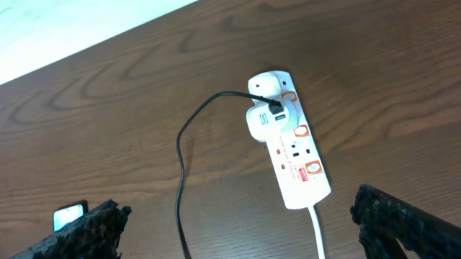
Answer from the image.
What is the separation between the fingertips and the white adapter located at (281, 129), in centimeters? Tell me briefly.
23.5 centimeters, roughly.
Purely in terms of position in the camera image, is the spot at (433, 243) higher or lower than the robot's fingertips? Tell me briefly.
In the camera image, the spot at (433, 243) appears lower than the robot's fingertips.
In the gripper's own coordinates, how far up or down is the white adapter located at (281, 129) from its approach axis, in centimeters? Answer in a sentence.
Move the gripper 6.1 centimeters down.
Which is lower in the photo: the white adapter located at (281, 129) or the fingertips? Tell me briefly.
In the photo, the fingertips appear lower than the white adapter located at (281, 129).
